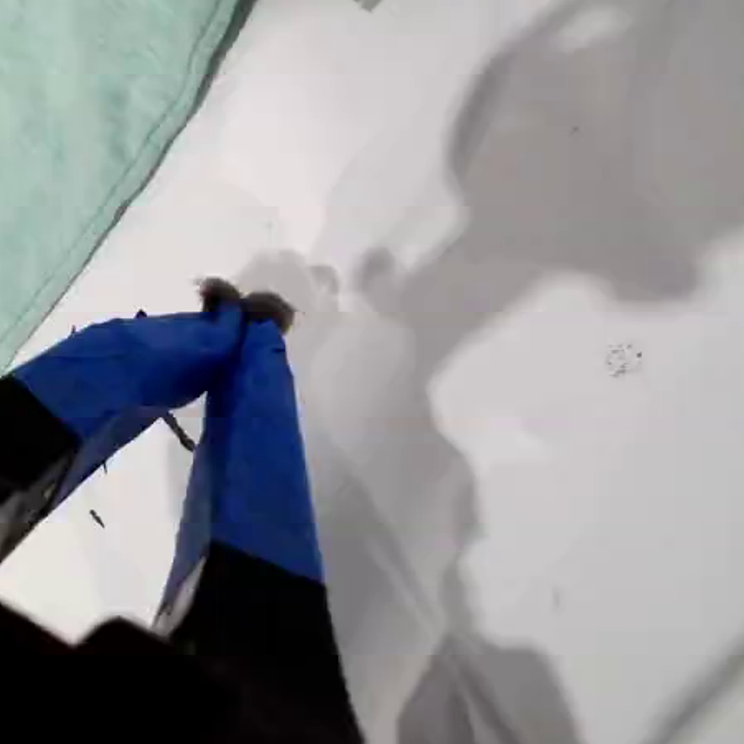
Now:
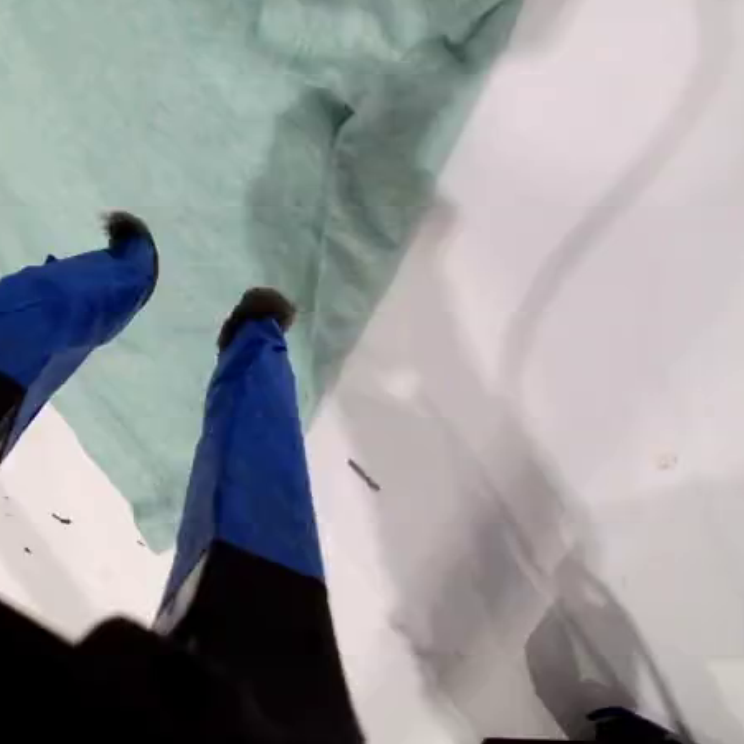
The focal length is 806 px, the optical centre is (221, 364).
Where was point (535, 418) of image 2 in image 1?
[332, 342]
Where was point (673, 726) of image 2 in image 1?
out of view
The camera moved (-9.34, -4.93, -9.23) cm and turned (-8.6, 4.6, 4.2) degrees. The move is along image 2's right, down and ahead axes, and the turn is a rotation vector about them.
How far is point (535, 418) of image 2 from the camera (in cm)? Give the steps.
Match in image 1: (332, 342)
Lens distortion: small
Without the rotation = (332, 342) rotated by (8.6, -4.6, -4.2) degrees = (261, 214)
Shift in x = 261 − 535 = -274 px
Pixels from centre = 261 − 221 = 40 px
Depth = (focal length × move right − pixels from centre × move ahead) / shift = (806 × (-9.34) − 40 × (-9.23)) / (-274) = (-7528.04 − (-369.2)) / (-274) = -7158.84 / (-274) = 26.1 cm
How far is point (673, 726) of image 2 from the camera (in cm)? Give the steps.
Match in image 1: out of view, so can't triangulate
Depth ≈ 26.6 cm
